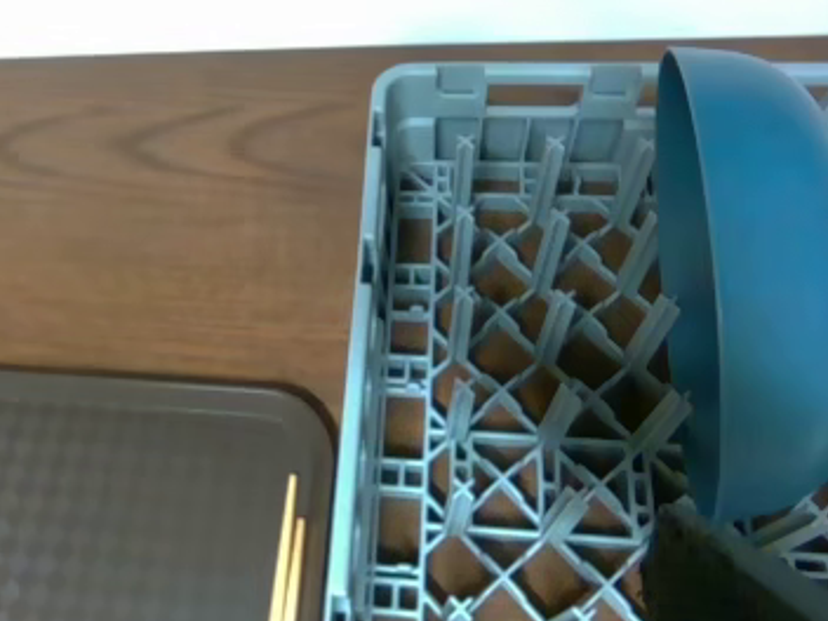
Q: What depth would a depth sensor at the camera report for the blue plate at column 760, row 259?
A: Its depth is about 23.7 cm.
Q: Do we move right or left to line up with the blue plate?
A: Should be right.
